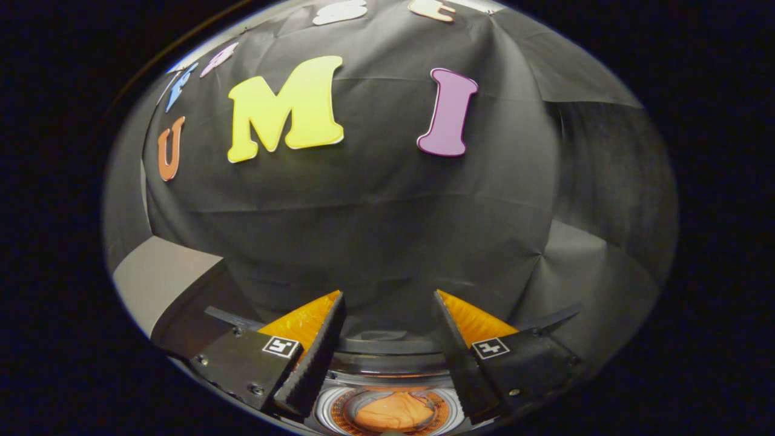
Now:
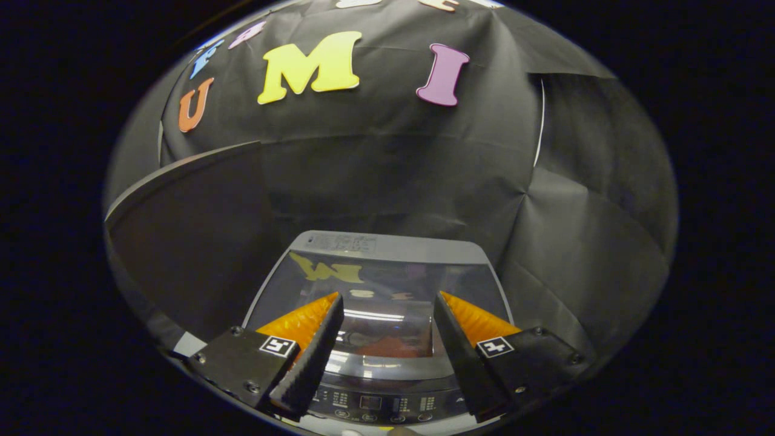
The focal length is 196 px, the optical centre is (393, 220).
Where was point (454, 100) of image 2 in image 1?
[462, 148]
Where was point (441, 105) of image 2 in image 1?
[446, 156]
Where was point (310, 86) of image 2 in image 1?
[284, 140]
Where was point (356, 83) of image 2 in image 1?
[340, 137]
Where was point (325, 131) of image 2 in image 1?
[310, 198]
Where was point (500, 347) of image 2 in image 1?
on the gripper
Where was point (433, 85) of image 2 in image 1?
[437, 130]
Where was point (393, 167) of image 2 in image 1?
[394, 236]
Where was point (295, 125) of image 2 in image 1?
[275, 190]
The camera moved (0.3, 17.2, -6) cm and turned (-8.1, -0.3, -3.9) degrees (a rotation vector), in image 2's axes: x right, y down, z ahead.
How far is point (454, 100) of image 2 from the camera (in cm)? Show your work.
Match in image 1: (462, 148)
Lens distortion: too large to triangulate
Depth by eye ~ 49.1 cm
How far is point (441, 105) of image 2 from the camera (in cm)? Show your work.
Match in image 1: (446, 156)
Lens distortion: too large to triangulate
Depth by eye ~ 50.1 cm
